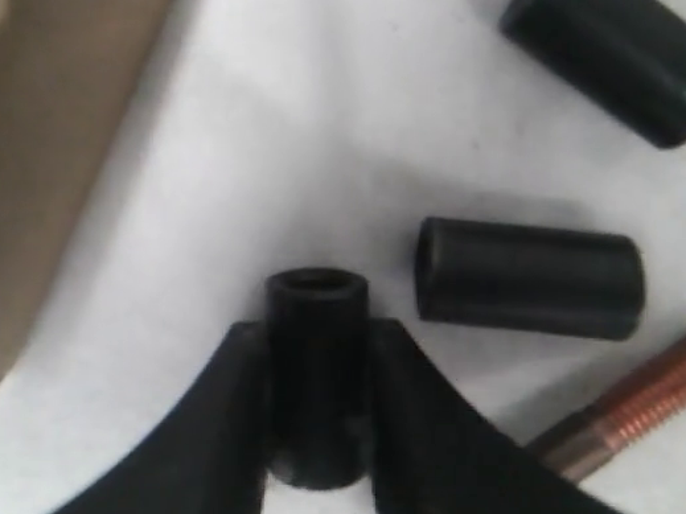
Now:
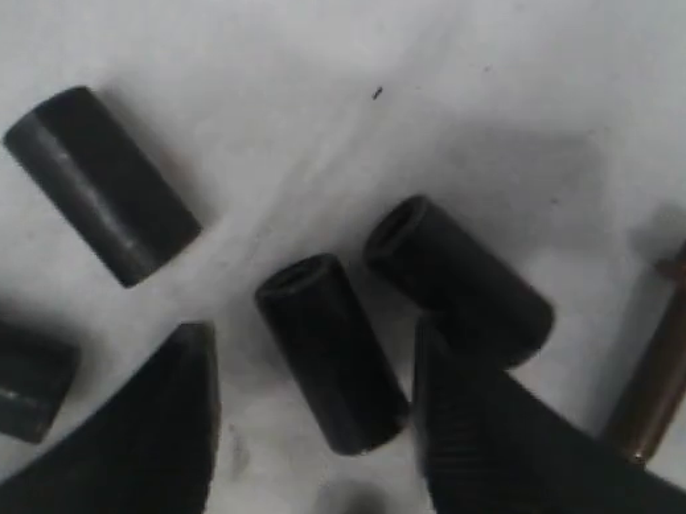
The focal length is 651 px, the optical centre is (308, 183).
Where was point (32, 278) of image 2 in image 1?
[539, 175]
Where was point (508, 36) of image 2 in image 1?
out of view
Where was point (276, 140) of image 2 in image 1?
out of view
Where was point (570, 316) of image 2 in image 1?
out of view
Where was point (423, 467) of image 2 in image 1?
on the gripper
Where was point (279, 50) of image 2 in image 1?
out of view
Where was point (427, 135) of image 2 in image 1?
out of view
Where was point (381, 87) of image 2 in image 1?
out of view
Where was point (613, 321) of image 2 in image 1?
out of view
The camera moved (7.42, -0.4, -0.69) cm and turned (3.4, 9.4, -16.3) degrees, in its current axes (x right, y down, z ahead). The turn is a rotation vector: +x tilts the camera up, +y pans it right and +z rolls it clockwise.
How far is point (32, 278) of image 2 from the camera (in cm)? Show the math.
In image 1: (539, 175)
Lens distortion: small
Without the rotation = (539, 175) rotated by (-3.4, -9.4, 16.3) degrees = (414, 261)
Parallax in x = 414 − 32 = 382 px
Pixels from centre = 414 − 308 = 106 px
Depth = (focal length × move right − pixels from centre × move ahead) / parallax = (651 × 7.42 − 106 × (-0.69)) / 382 = (4830.42 − (-73.14)) / 382 = 4903.56 / 382 = 12.8 cm
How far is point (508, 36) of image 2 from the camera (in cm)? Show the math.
In image 1: out of view, so can't triangulate
Depth by eye ≈ 14.0 cm
